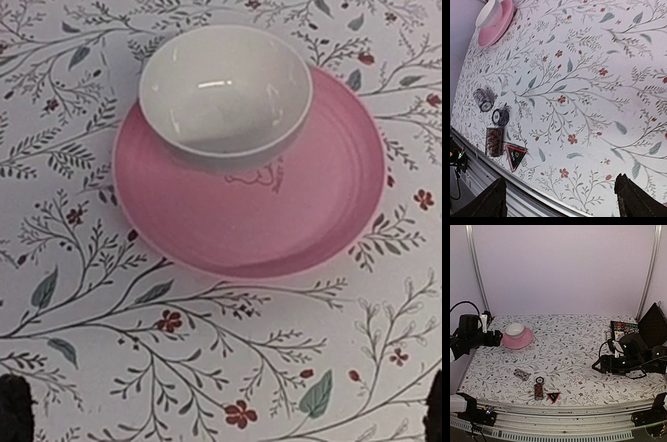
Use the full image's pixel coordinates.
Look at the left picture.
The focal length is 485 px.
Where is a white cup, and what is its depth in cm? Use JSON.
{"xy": [223, 93], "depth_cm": 36.5}
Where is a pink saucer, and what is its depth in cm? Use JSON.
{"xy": [254, 192], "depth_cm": 35.0}
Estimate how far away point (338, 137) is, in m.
0.371
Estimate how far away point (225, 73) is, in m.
0.362
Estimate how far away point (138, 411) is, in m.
0.271
